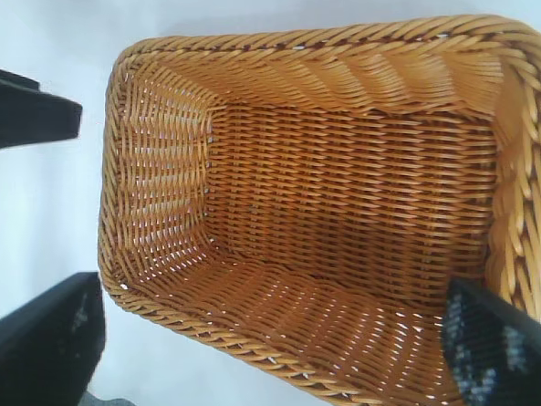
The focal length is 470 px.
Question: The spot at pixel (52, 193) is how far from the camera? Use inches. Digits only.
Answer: 20.6

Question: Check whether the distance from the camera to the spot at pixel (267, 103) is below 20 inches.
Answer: yes

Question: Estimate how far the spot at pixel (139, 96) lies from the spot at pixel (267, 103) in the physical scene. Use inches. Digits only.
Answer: 3.6

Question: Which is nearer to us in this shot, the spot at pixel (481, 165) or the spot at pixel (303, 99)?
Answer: spot at pixel (481, 165)

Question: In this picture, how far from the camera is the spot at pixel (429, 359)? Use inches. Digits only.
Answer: 9.9

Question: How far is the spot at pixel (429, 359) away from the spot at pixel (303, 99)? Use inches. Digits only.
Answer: 6.8

